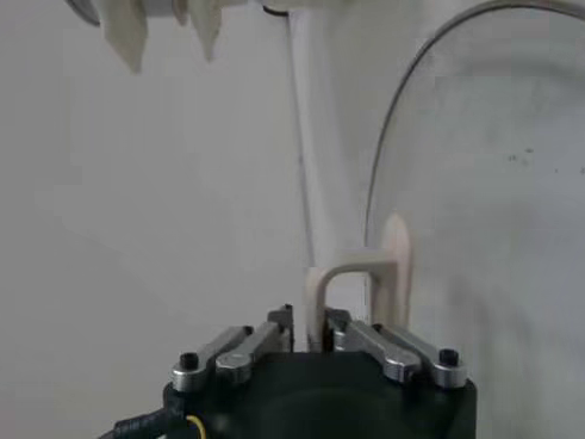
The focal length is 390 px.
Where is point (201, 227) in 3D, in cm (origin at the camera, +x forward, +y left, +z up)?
(59.0, 13.7, -1.2)

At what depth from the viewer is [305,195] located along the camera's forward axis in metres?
0.614

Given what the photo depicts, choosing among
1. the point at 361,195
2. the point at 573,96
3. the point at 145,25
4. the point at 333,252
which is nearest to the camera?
the point at 573,96

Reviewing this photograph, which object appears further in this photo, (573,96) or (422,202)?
(422,202)

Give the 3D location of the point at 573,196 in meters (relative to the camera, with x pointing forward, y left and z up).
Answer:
(0.146, -0.104, 0.009)

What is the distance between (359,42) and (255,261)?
364 millimetres

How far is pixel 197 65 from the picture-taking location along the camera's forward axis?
1.935ft

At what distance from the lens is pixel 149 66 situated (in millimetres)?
578

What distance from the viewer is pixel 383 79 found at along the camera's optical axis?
0.960ft

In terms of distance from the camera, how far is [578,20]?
136mm

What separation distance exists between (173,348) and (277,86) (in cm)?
42.9

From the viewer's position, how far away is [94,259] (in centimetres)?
56.4

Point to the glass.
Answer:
(522, 203)

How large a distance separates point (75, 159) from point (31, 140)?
65 mm

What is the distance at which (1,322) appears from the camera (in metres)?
0.543

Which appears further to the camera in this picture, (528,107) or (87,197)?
(87,197)

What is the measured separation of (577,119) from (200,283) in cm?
52.5

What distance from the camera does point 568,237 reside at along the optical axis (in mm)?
150
